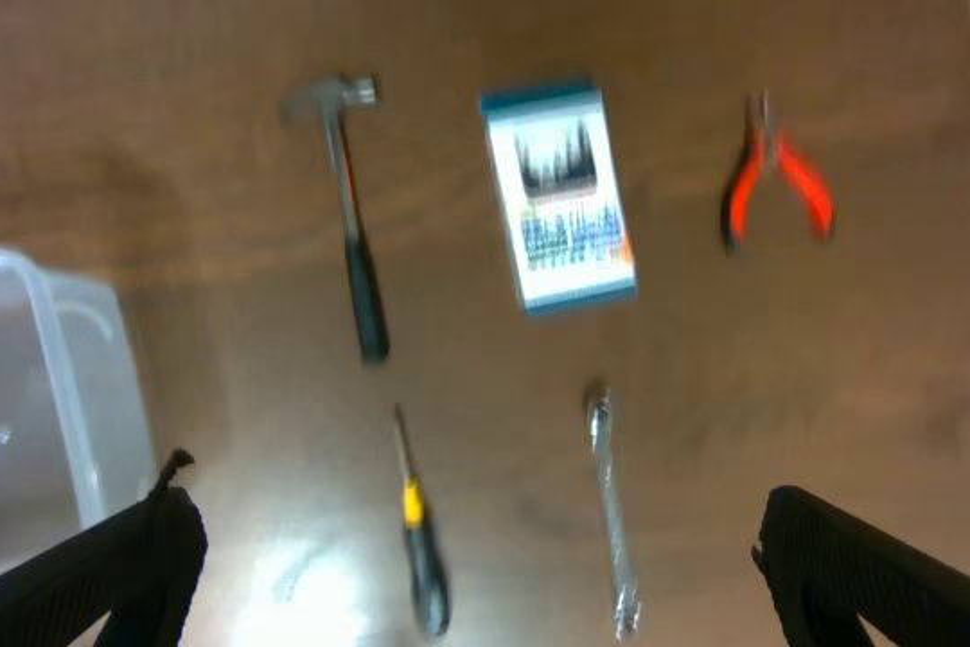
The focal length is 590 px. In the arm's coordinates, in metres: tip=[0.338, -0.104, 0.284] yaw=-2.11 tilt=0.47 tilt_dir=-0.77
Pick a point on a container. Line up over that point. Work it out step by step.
Container: at (27, 437)
Going straight down, the gripper lands at: (426, 383)
Offset right in the image ≈ -0.251 m
Offset up in the image ≈ -0.035 m
Image right, in the arm's axes = (cos(yaw), sin(yaw)) = (cos(-2.11), sin(-2.11)) = (-0.513, -0.858)
Image up, in the arm's axes = (-sin(yaw), cos(yaw)) = (0.858, -0.513)
Move = offset right × image right + offset up × image up = -0.251 × (-0.513, -0.858) + (-0.035) × (0.858, -0.513) = (0.099, 0.233) m
Target = tip + move = (0.338, -0.104) + (0.099, 0.233) = (0.437, 0.129) m
Length of the move = √(0.099² + 0.233²) = 0.253 m
Lined up before moving (within 0.02 m)? 0.253 ≥ 0.02, so no
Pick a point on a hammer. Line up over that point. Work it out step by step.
Hammer: at (335, 92)
Going straight down, the gripper lands at: (426, 383)
Offset right in the image ≈ -0.062 m
Offset up in the image ≈ 0.190 m
Image right, in the arm's axes = (cos(yaw), sin(yaw)) = (cos(-2.11), sin(-2.11)) = (-0.513, -0.858)
Image up, in the arm's axes = (-sin(yaw), cos(yaw)) = (0.858, -0.513)
Move = offset right × image right + offset up × image up = -0.062 × (-0.513, -0.858) + 0.190 × (0.858, -0.513) = (0.195, -0.044) m
Target = tip + move = (0.338, -0.104) + (0.195, -0.044) = (0.533, -0.148) m
Length of the move = √(0.195² + (-0.044)²) = 0.200 m
Lined up before moving (within 0.02 m)? 0.200 ≥ 0.02, so no
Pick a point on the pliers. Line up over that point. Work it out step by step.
Pliers: at (766, 151)
Going straight down, the gripper lands at: (426, 383)
Offset right in the image ≈ 0.237 m
Offset up in the image ≈ 0.165 m
Image right, in the arm's axes = (cos(yaw), sin(yaw)) = (cos(-2.11), sin(-2.11)) = (-0.513, -0.858)
Image up, in the arm's axes = (-sin(yaw), cos(yaw)) = (0.858, -0.513)
Move = offset right × image right + offset up × image up = 0.237 × (-0.513, -0.858) + 0.165 × (0.858, -0.513) = (0.020, -0.288) m
Target = tip + move = (0.338, -0.104) + (0.020, -0.288) = (0.358, -0.392) m
Length of the move = √(0.020² + (-0.288)²) = 0.289 m
Lined up before moving (within 0.02 m)? 0.289 ≥ 0.02, so no
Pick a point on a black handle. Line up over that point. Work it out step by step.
Black handle: at (360, 263)
Going straight down, the gripper lands at: (426, 383)
Offset right in the image ≈ -0.044 m
Offset up in the image ≈ 0.078 m
Image right, in the arm's axes = (cos(yaw), sin(yaw)) = (cos(-2.11), sin(-2.11)) = (-0.513, -0.858)
Image up, in the arm's axes = (-sin(yaw), cos(yaw)) = (0.858, -0.513)
Move = offset right × image right + offset up × image up = -0.044 × (-0.513, -0.858) + 0.078 × (0.858, -0.513) = (0.089, -0.002) m
Target = tip + move = (0.338, -0.104) + (0.089, -0.002) = (0.427, -0.106) m
Length of the move = √(0.089² + (-0.002)²) = 0.089 m
Lined up before moving (within 0.02 m)? 0.089 ≥ 0.02, so no
